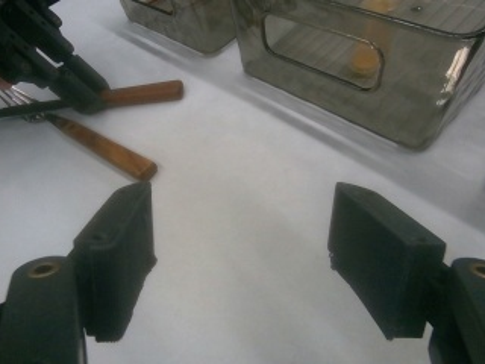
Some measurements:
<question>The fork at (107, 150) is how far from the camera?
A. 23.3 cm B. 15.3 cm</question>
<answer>A.</answer>
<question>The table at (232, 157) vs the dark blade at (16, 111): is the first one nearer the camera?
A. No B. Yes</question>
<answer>B.</answer>
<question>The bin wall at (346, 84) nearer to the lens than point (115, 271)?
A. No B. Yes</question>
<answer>A.</answer>
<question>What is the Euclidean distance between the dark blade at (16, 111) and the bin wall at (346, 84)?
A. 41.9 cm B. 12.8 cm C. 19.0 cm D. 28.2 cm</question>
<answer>D.</answer>
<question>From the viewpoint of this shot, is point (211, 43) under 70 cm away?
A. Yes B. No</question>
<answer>A.</answer>
